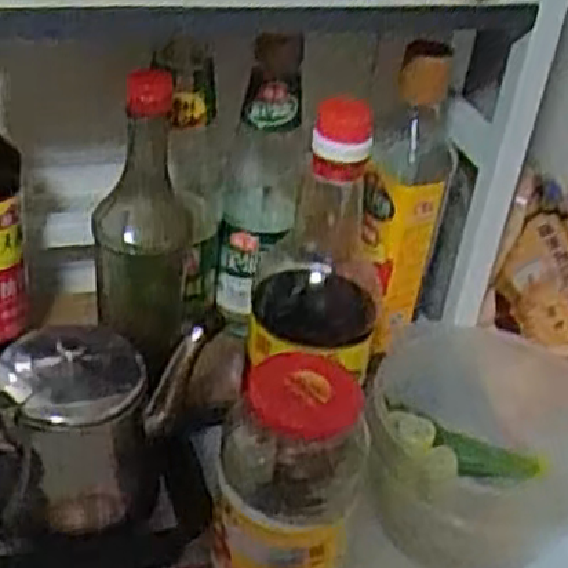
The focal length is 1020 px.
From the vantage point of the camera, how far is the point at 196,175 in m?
0.755

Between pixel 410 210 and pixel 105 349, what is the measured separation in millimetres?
229

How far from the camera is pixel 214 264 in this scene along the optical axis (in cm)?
73.8

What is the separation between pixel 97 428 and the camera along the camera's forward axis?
57.7 cm

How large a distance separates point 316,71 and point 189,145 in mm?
102

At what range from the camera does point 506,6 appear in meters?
0.621

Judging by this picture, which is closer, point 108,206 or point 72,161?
point 108,206

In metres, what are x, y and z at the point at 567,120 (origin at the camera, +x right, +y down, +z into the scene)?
(0.213, -0.123, 0.788)

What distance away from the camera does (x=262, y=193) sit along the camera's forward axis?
0.805 meters

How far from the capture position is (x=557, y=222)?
745 millimetres

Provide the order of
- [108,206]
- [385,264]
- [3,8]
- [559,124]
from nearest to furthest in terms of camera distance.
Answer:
[3,8] < [108,206] < [385,264] < [559,124]

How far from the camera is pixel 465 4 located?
2.059 feet

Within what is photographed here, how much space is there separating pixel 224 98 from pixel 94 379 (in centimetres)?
22.6

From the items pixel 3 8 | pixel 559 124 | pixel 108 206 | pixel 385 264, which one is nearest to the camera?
pixel 3 8

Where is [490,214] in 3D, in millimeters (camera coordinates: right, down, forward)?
(141, -48, 711)

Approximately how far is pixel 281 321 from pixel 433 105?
0.174m

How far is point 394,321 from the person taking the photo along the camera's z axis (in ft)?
2.417

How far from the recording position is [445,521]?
0.645 meters

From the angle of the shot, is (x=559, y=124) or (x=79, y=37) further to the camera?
(x=559, y=124)

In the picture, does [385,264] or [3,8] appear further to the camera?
[385,264]

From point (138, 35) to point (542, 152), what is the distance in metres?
0.353

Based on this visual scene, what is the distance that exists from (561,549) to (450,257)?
0.700 ft

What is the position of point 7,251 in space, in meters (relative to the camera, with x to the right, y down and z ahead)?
(-0.186, -0.022, 0.674)
